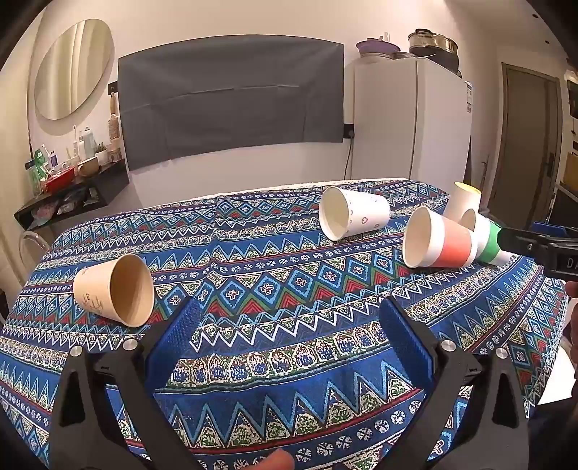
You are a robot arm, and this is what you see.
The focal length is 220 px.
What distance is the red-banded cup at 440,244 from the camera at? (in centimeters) ~21 cm.
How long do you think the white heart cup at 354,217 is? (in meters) ~0.10 m.
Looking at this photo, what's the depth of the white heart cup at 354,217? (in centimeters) ~27 cm.
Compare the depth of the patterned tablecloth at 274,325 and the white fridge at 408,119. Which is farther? The white fridge.
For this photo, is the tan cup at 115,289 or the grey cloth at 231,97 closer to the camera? The tan cup.
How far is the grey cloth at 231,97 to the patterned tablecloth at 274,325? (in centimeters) ~103 cm.
